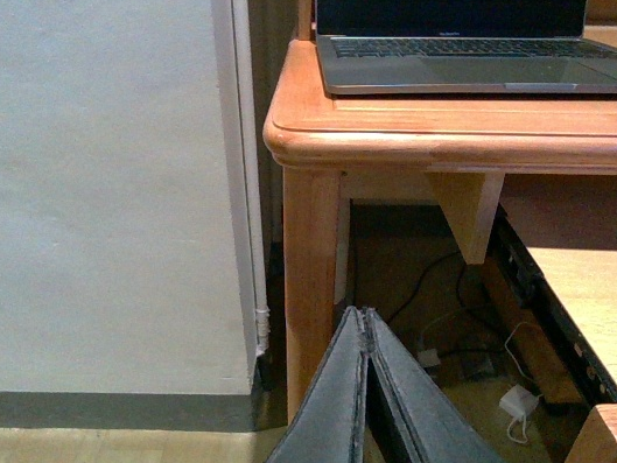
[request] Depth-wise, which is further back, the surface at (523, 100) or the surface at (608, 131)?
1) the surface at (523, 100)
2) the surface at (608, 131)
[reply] 1)
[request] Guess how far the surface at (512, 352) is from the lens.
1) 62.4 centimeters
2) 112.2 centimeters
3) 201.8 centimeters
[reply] 2)
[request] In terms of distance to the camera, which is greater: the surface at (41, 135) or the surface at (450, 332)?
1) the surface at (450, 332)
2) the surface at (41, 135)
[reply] 1)
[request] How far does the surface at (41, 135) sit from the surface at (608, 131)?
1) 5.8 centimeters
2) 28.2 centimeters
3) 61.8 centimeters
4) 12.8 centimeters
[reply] 3)
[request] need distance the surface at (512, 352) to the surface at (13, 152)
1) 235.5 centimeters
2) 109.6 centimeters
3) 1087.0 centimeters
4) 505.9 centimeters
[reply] 2)
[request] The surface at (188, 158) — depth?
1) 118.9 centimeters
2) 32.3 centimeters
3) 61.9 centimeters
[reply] 3)
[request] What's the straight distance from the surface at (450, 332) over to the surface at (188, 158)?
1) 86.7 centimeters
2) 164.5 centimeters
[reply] 1)
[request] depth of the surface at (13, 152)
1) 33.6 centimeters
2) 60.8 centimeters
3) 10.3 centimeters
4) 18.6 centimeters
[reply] 2)
